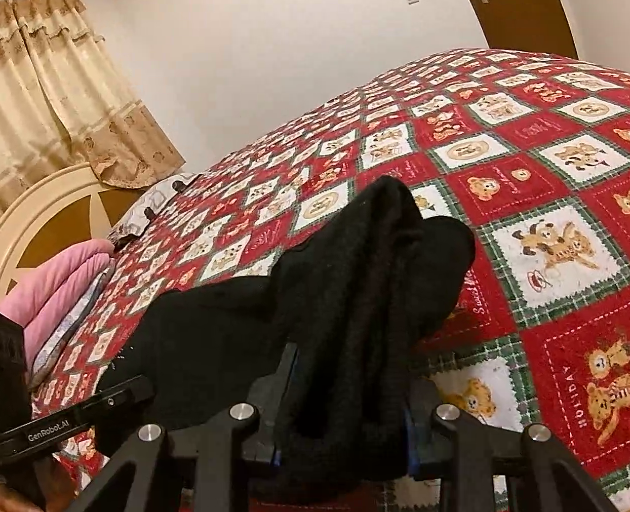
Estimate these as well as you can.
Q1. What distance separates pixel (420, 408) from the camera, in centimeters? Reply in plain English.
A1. Pixel (420, 408) is at a depth of 7.6cm.

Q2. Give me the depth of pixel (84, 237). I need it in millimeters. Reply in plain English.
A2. In camera coordinates, pixel (84, 237) has a depth of 1222mm.

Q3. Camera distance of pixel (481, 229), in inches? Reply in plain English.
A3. Seen from the camera, pixel (481, 229) lies at a depth of 8.5in.

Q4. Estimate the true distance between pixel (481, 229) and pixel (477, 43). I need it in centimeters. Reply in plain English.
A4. The segment joining pixel (481, 229) and pixel (477, 43) has a length of 251.2cm.

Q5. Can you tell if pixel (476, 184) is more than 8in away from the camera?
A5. yep

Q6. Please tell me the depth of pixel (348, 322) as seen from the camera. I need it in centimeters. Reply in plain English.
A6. In camera coordinates, pixel (348, 322) has a depth of 10.9cm.

